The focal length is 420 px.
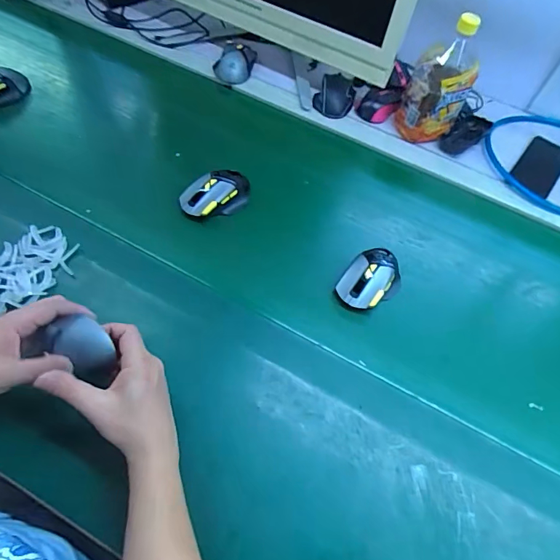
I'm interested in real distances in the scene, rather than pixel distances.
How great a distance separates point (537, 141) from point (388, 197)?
0.337 m

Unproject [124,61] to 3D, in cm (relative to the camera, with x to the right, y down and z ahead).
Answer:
(-31.6, -44.5, 84.8)

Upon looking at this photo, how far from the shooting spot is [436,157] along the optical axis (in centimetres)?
73.9

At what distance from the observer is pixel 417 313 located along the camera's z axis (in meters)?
0.592

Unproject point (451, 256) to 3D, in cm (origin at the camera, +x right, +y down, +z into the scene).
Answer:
(26.0, -3.5, 63.2)

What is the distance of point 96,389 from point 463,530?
1.344 feet

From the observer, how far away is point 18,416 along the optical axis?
453 mm

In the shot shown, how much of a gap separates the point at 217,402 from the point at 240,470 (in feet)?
0.262

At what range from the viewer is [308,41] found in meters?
0.753

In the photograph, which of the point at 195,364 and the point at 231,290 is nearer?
the point at 195,364

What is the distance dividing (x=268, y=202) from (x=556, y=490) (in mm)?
528

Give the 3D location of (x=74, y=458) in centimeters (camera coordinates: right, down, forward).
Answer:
(-22.4, 19.4, 45.4)

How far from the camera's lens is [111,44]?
2.879 feet

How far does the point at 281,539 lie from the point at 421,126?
0.644m

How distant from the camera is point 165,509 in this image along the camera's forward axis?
39.5 centimetres

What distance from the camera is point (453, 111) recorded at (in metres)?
0.702

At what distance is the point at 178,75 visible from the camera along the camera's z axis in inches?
32.67

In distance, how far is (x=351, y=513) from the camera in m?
0.447

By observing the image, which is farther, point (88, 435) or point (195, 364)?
point (195, 364)

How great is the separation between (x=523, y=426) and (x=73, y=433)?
0.531m

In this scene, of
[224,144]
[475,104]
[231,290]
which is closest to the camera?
[231,290]

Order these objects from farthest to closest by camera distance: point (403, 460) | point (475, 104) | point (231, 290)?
point (475, 104)
point (231, 290)
point (403, 460)

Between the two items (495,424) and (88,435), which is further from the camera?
(495,424)
